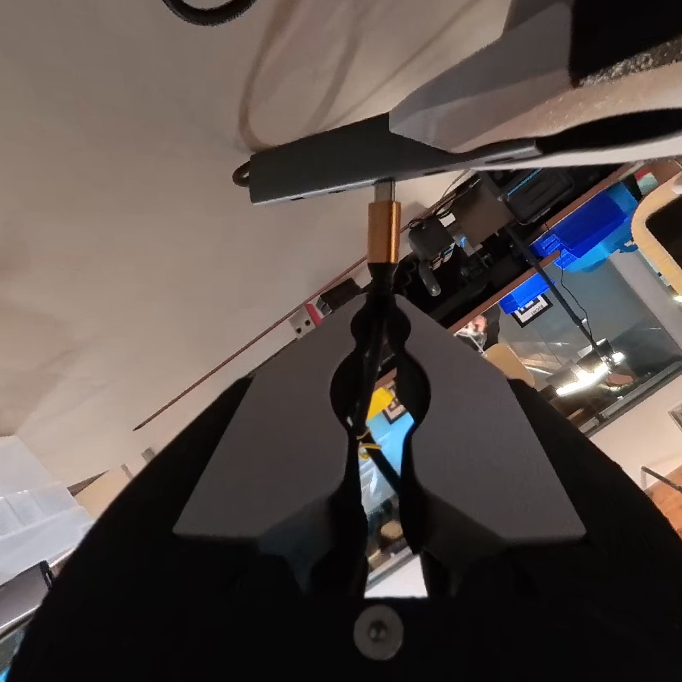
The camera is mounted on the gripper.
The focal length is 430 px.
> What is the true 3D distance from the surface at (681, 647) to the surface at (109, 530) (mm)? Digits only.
80
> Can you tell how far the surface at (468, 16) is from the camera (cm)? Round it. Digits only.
23
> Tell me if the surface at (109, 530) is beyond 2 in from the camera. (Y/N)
Y
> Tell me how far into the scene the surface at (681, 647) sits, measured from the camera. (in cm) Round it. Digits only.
5
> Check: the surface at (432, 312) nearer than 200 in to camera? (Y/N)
Y
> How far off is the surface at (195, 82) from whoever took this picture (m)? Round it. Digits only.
0.17
